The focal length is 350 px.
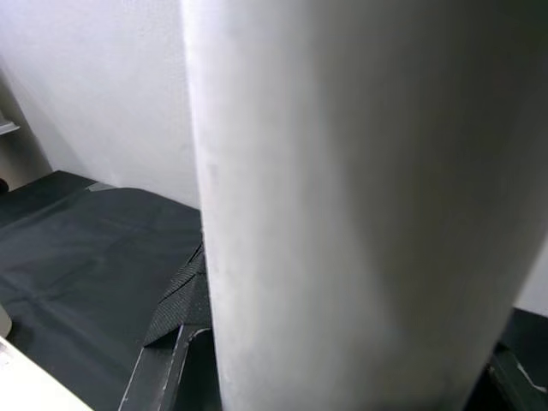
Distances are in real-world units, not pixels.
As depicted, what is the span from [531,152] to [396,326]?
28 millimetres

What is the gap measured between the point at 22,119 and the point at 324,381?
84.4cm

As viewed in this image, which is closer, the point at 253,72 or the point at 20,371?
the point at 253,72

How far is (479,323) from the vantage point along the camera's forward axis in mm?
54

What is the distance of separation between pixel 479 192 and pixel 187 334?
51mm

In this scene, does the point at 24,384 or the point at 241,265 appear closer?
the point at 241,265

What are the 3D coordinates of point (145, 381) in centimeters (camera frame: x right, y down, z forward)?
(-2.2, 3.1, 5.8)

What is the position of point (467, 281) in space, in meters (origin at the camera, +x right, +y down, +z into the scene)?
(0.026, 0.011, 0.048)

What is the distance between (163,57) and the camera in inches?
16.30

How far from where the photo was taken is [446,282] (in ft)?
0.15

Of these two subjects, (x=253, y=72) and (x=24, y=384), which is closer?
(x=253, y=72)

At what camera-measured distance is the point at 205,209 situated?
5.0 cm

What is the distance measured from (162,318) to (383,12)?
62 mm

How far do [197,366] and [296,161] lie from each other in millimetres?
43

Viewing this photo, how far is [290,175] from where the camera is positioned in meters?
0.04

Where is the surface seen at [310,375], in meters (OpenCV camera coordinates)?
(0.005, 0.027, 0.053)

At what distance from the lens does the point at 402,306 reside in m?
0.05

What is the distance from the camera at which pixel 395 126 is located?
37mm

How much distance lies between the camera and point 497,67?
3.6cm

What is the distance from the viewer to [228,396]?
0.06 meters
